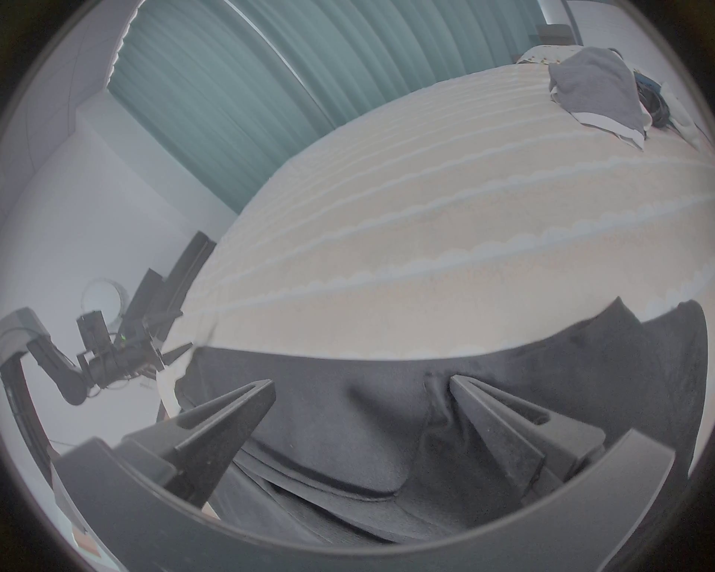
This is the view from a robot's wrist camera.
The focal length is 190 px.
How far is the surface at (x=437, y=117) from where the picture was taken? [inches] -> ~12.8 inches
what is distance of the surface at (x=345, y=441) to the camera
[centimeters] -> ~10.5 centimeters
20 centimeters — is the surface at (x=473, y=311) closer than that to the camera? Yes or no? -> yes
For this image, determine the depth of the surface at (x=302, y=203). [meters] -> ~0.399 meters
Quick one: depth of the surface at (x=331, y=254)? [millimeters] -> ~231 millimeters
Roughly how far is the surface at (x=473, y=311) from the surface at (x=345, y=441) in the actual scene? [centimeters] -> ~12.0 centimeters
